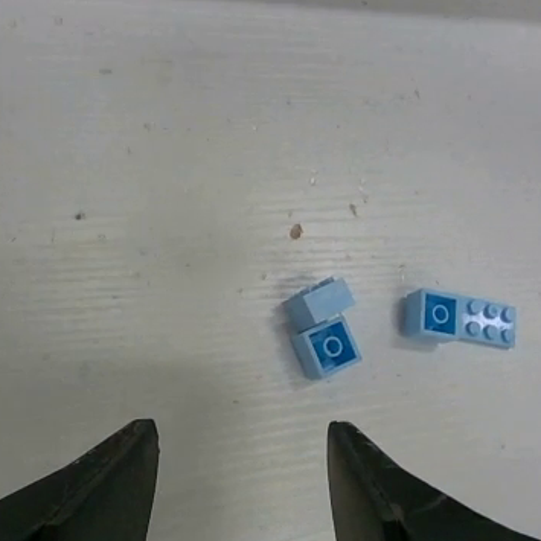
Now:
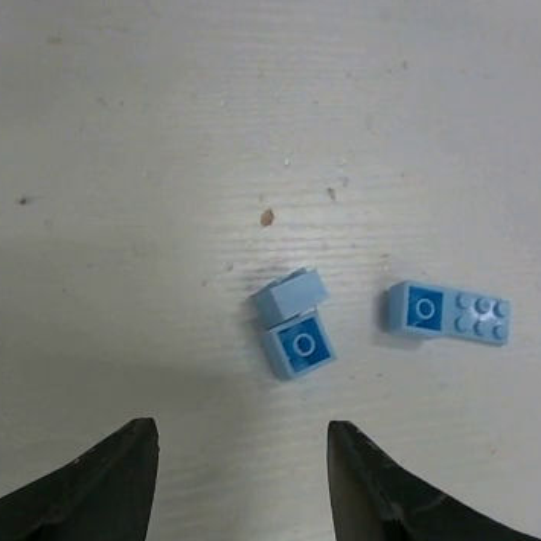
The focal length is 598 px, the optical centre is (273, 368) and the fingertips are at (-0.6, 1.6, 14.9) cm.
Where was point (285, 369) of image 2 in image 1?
[316, 369]
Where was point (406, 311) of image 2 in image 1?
[423, 316]
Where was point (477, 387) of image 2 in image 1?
[487, 387]
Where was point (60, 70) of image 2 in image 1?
[110, 98]
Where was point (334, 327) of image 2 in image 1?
[358, 330]
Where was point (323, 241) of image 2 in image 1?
[347, 252]
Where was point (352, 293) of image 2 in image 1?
[374, 300]
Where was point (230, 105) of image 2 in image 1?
[262, 130]
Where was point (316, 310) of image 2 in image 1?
[342, 315]
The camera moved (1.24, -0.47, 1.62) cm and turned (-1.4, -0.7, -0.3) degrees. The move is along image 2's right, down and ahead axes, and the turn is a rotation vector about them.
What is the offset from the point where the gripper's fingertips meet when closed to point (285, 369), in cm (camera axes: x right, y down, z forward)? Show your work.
Same point in image 1: (316, 369)
Lens distortion: small
Without the rotation = (316, 369) rotated by (1.4, 0.7, 0.3) degrees = (323, 355)
Parallax in x = 323 - 285 = 38 px
Pixels from centre = 323 - 273 = 50 px
Depth = (focal length * move right - pixels from centre * move ahead) / parallax = (598 * 1.24 - 50 * 1.62) / 38 = (741.52 - 81) / 38 = 660.52 / 38 = 17.4 cm
Right of the camera = (x - centre x) * depth / focal length = (285 - 273) * 17.4 / 598 = 0.3 cm
Down from the camera = (y - centre y) * depth / focal length = (369 - 368) * 17.4 / 598 = 0.0 cm
Offset = (right, down, depth) - fingertips = (0.3, 0.0, 17.4) - (-0.6, 1.6, 14.9) = (0.9, -1.6, 2.5) cm
Between the fingers? no
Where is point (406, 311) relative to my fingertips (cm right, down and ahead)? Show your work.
Same point in image 1: (423, 316)
Lens distortion: small
Without the rotation = (423, 316) rotated by (1.4, 0.7, 0.3) degrees = (431, 302)
Parallax in x = 431 - 406 = 25 px
Pixels from centre = 431 - 273 = 158 px
Depth = (focal length * move right - pixels from centre * move ahead) / parallax = (598 * 1.24 - 158 * 1.62) / 25 = (741.52 - 255.96) / 25 = 485.56 / 25 = 19.4 cm
Right of the camera = (x - centre x) * depth / focal length = (406 - 273) * 19.4 / 598 = 4.3 cm
Down from the camera = (y - centre y) * depth / focal length = (311 - 368) * 19.4 / 598 = -1.8 cm
Offset = (right, down, depth) - fingertips = (4.3, -1.8, 19.4) - (-0.6, 1.6, 14.9) = (4.9, -3.4, 4.5) cm
Between the fingers? no
